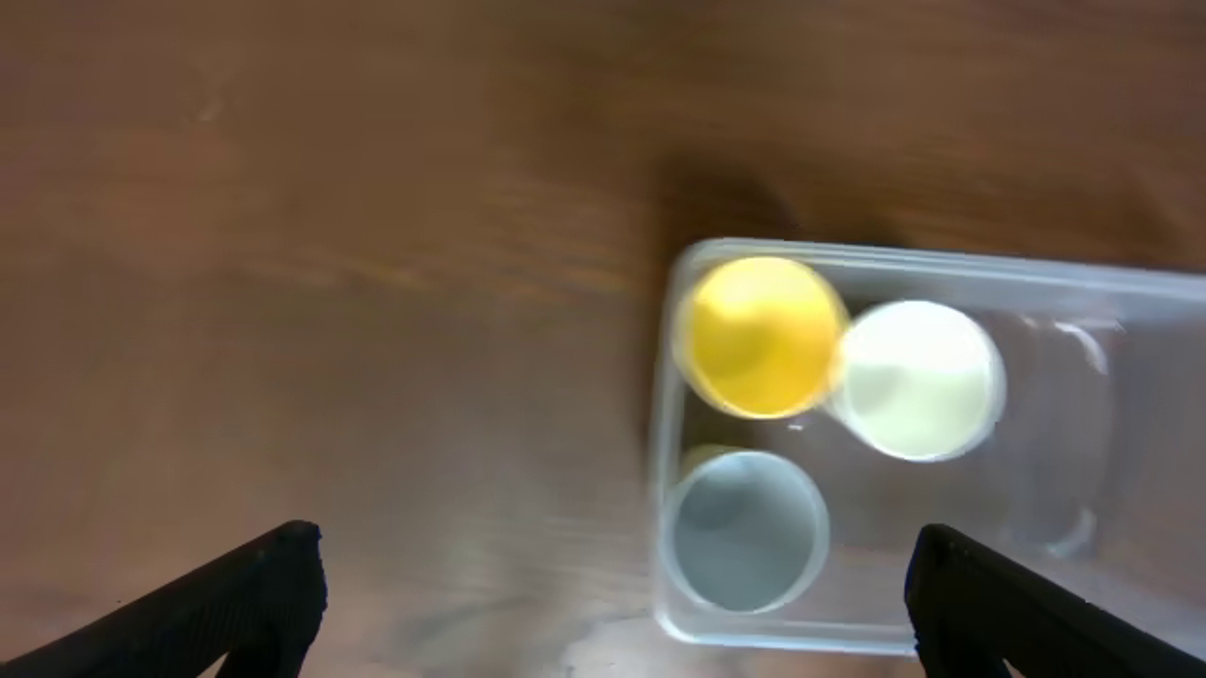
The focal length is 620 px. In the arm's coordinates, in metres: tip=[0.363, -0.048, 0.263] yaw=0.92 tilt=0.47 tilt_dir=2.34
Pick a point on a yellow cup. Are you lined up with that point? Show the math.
Yellow cup: at (758, 334)
Spot straight below the gripper: (569, 400)
Error right in the image ≈ 0.089 m
Error up in the image ≈ 0.040 m
Image right, in the arm's axes = (cos(yaw), sin(yaw)) = (cos(0.92), sin(0.92)) = (0.606, 0.796)
Image up, in the arm's axes = (-sin(yaw), cos(yaw)) = (-0.796, 0.606)
Move = error right · image right + error up · image up = 0.089 · (0.606, 0.796) + 0.040 · (-0.796, 0.606) = (0.022, 0.095) m
Goal = tip + move = (0.363, -0.048) + (0.022, 0.095) = (0.385, 0.047) m
Distance to move = √(0.022² + 0.095²) = 0.098 m
Lined up (within 0.02 m)? 0.098 ≥ 0.02, so no
